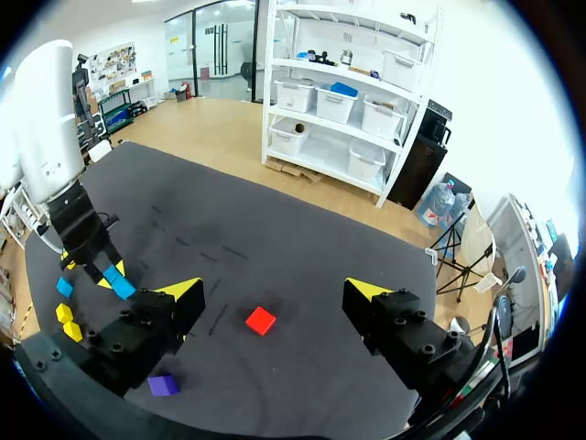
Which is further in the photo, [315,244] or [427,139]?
[427,139]

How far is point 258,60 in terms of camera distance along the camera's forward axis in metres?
2.47

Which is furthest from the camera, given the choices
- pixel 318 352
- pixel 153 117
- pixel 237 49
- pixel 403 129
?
pixel 153 117

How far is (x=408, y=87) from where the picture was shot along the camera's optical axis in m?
0.80

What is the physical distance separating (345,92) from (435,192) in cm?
109.7

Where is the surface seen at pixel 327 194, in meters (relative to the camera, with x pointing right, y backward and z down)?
(0.380, -1.544, -0.154)

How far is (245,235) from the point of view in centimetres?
35.9

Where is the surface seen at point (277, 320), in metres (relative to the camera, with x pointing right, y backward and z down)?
(-0.004, -0.258, 0.159)

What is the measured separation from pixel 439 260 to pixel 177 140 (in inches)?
114.09

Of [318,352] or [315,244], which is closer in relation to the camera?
[318,352]

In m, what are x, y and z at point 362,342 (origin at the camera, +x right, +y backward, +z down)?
(0.127, -0.233, 0.200)

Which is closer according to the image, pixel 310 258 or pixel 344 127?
pixel 310 258

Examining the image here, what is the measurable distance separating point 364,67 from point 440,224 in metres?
1.51

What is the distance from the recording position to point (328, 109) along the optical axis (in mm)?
1191

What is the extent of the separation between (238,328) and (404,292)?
0.806ft

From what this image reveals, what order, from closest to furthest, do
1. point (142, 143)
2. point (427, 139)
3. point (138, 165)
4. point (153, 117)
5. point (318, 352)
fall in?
point (318, 352) < point (138, 165) < point (427, 139) < point (142, 143) < point (153, 117)

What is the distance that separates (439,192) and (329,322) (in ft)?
5.17

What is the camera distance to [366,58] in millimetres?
962

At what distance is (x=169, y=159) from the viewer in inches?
20.40

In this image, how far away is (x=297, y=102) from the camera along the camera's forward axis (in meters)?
1.25

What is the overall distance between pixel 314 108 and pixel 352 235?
1.30 m

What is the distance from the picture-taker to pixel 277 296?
0.933ft

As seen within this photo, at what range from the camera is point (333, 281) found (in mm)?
306
